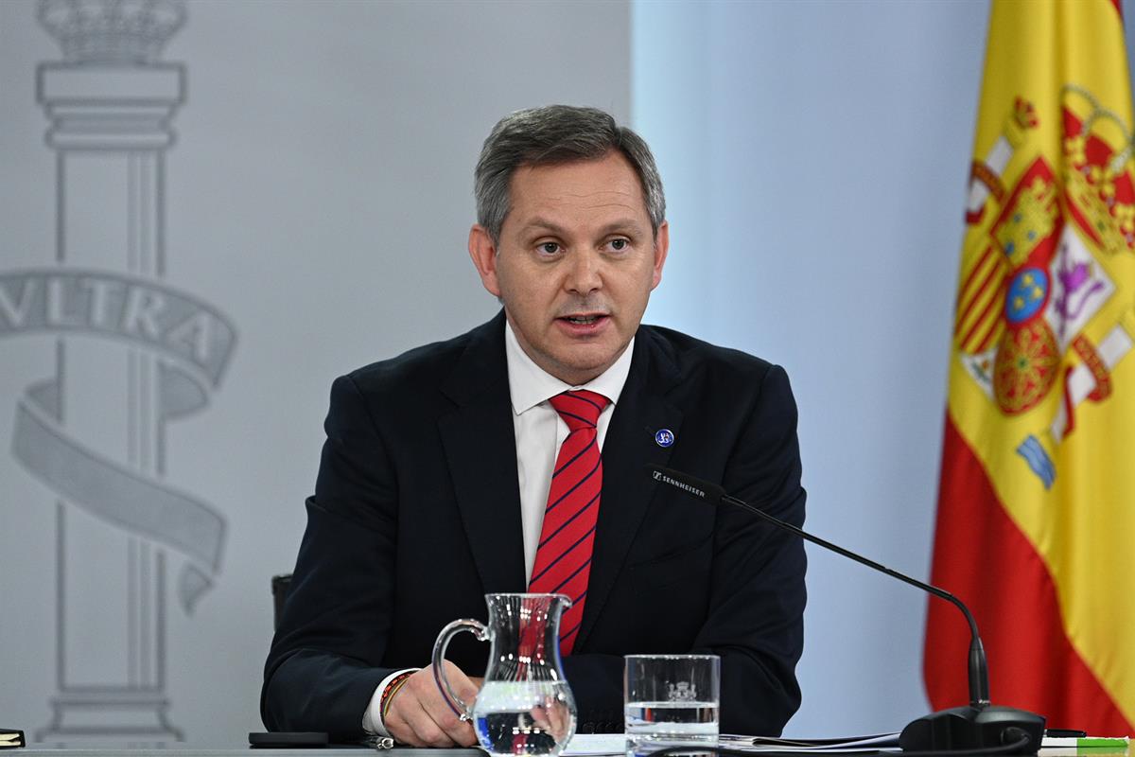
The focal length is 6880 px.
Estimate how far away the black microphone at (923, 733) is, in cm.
572.1
